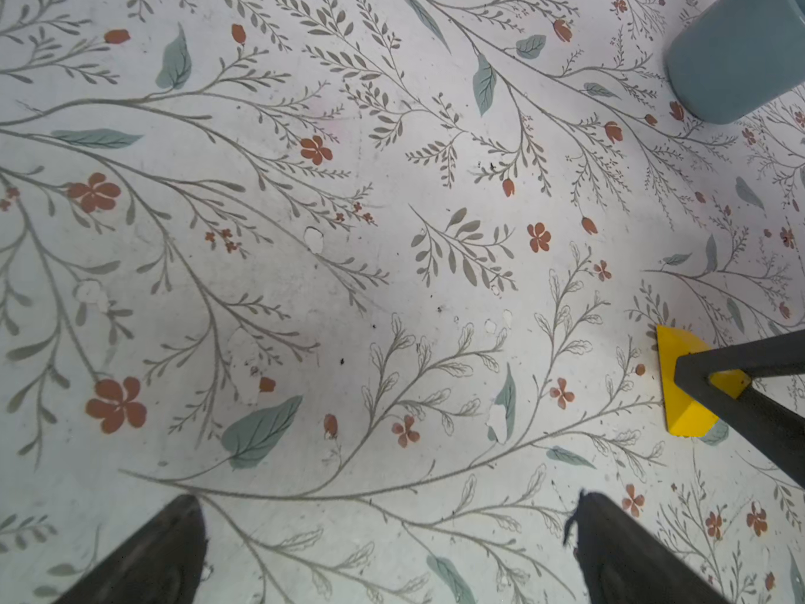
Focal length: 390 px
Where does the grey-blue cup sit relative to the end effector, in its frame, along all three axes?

Right by 23.3 cm, up by 11.3 cm and forward by 21.3 cm.

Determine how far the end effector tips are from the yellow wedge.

~20.9 cm.

